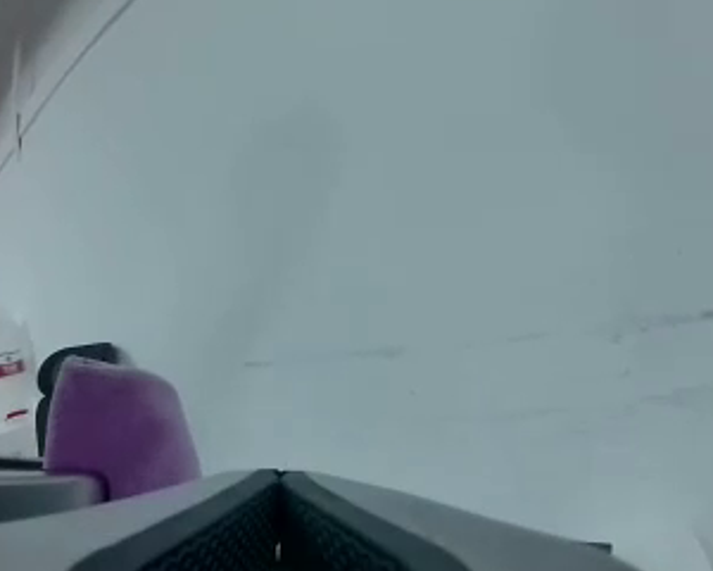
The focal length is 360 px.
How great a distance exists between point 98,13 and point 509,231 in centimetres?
136.8

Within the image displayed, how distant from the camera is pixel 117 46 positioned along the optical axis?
0.796 m

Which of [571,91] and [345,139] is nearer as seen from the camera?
[571,91]

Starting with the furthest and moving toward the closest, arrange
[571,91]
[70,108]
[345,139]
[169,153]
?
[70,108]
[169,153]
[345,139]
[571,91]

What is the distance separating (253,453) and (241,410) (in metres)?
0.094

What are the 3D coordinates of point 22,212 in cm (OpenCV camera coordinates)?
(-139.3, -33.0, 111.3)

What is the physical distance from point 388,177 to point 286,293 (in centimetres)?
26.3

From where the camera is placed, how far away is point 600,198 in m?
0.435

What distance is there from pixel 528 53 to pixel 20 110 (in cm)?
193.4

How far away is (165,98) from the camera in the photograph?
72.2cm

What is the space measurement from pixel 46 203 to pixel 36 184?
140mm

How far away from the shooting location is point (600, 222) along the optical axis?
438 millimetres

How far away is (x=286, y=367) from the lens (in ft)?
2.073

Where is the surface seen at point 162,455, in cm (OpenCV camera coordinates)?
(-8.9, 8.1, 14.4)

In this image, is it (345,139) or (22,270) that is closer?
(345,139)

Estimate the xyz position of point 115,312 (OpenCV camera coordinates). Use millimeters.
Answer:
(-658, 73, 845)

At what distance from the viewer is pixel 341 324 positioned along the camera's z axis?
588 millimetres

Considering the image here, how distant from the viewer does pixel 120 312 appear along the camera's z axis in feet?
2.737

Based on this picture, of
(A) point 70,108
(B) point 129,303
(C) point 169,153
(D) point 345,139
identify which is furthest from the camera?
(A) point 70,108

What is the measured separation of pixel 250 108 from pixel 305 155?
0.545 feet

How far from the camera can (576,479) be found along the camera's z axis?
1.483 feet

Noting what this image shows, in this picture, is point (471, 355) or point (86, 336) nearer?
point (471, 355)

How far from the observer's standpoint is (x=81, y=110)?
882 mm
